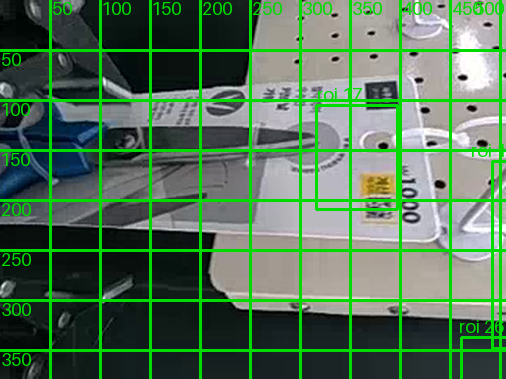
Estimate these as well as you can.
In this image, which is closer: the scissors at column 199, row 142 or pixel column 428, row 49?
the scissors at column 199, row 142
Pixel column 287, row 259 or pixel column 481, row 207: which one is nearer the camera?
pixel column 481, row 207
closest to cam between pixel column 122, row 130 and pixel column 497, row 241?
pixel column 122, row 130
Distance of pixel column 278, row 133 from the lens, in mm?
approx. 121 millimeters
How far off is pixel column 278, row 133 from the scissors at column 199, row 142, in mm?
approx. 29 millimeters
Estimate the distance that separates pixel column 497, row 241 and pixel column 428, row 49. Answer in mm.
approx. 155 millimeters
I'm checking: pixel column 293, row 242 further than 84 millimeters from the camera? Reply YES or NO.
YES
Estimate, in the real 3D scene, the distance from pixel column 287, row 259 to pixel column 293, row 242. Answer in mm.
approx. 10 millimeters
